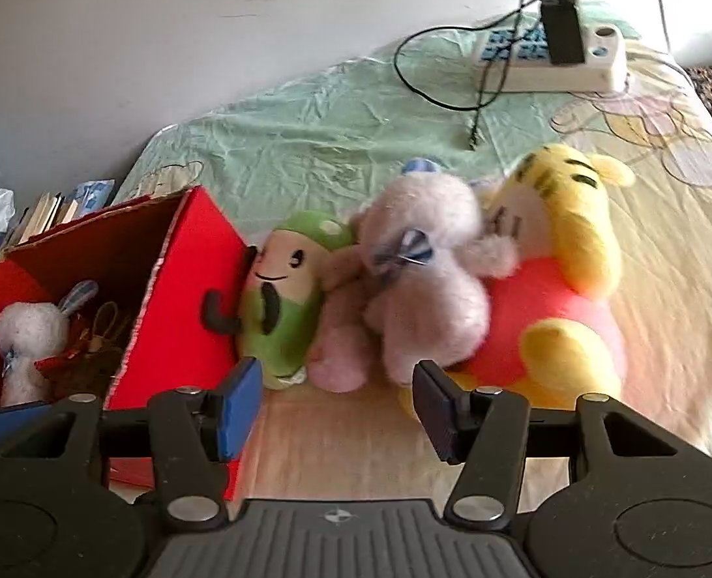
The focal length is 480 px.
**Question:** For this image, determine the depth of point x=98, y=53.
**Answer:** Depth: 64.9 cm.

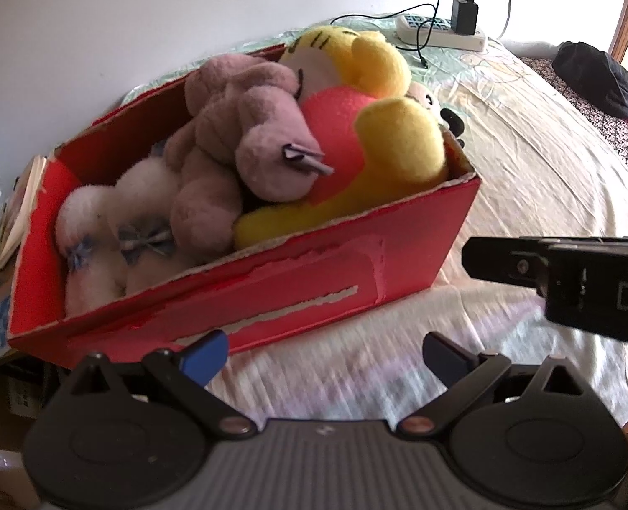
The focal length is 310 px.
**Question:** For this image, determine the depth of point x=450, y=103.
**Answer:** Depth: 35.4 cm.

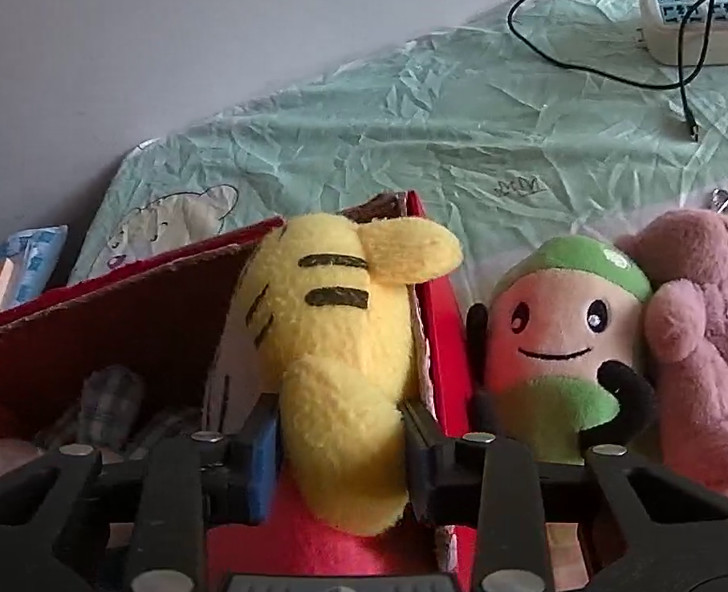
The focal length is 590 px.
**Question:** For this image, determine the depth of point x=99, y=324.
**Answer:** Depth: 26.8 cm.

